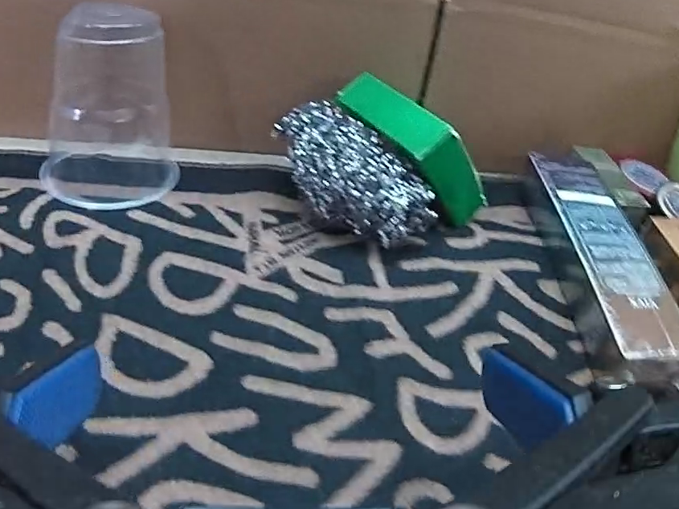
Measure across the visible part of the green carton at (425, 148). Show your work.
Actual size ≈ 8.0 cm
Endpoints: (359, 76), (479, 207)
Size in the image = √((479 − 359)² + (207 − 76)²) = 178 px
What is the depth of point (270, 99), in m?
0.28
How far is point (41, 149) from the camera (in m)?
0.28
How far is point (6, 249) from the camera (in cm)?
21.8
